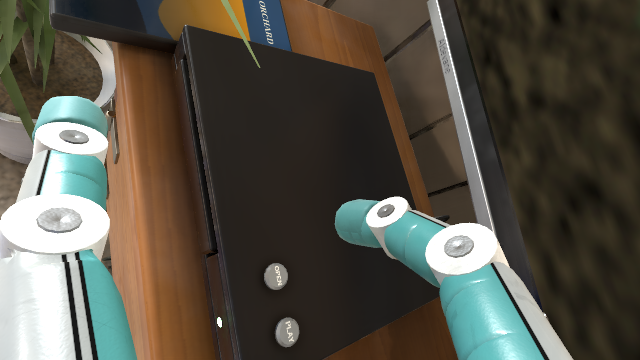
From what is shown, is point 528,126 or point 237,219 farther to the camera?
point 528,126

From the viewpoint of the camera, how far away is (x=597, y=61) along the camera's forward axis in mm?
202

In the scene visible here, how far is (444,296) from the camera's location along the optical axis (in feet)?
0.23

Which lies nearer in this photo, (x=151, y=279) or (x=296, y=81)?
(x=151, y=279)

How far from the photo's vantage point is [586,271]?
0.19 meters

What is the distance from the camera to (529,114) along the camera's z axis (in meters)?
0.23

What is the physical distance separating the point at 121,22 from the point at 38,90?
0.56 metres

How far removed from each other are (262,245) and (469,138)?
19.5cm

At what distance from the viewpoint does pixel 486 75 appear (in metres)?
0.26

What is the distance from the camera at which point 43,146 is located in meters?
0.08

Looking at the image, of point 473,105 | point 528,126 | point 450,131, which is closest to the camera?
point 528,126

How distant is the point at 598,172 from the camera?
0.629 ft

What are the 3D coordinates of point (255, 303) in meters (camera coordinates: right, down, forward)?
(-0.038, 0.073, 0.182)

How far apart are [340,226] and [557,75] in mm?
210

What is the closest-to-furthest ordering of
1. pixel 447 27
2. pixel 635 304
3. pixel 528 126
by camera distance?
pixel 635 304, pixel 528 126, pixel 447 27

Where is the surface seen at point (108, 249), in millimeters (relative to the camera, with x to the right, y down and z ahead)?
(-543, 179, 790)

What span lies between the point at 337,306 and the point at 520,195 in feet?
0.51

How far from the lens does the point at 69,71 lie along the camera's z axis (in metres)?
0.64

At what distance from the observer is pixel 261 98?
234 mm

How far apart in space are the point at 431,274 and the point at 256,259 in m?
0.13

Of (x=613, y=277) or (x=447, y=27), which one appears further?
(x=447, y=27)

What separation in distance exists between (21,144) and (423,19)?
80.4cm

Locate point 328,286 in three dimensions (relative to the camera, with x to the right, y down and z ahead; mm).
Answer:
(6, 75, 216)
